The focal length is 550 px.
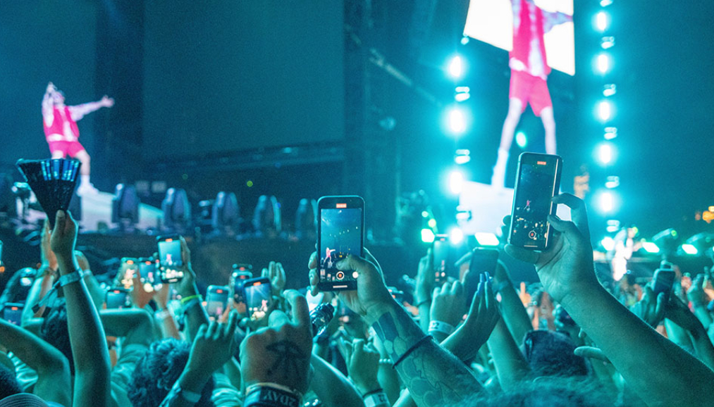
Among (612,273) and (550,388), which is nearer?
(550,388)

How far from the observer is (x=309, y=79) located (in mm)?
12254

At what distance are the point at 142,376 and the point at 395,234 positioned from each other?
882 cm

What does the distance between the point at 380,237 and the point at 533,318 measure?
19.7 feet

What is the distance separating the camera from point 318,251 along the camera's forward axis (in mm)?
1716

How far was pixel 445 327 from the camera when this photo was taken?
6.03 feet

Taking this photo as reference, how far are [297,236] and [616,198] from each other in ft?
22.9

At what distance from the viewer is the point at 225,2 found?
13452mm

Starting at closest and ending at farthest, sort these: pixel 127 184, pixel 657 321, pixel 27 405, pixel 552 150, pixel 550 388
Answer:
pixel 550 388, pixel 27 405, pixel 657 321, pixel 552 150, pixel 127 184

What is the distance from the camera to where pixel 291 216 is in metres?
14.5

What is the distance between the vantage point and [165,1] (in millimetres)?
14272

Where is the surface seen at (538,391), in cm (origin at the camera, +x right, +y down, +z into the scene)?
(27, 28, 84)

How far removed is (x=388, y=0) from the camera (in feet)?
41.1

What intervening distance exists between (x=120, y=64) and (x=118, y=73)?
269mm

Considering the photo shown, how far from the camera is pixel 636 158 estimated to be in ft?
44.9

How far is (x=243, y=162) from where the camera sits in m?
13.5

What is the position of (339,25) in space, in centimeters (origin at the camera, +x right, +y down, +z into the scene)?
(-39, -376, 1177)

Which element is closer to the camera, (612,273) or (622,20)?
(612,273)

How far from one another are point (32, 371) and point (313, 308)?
1337 millimetres

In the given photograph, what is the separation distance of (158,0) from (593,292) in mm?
15342

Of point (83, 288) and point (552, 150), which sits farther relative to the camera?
point (552, 150)

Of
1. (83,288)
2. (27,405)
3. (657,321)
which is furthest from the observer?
(657,321)

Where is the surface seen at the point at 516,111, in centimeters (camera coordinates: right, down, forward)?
(321, -185, 1144)
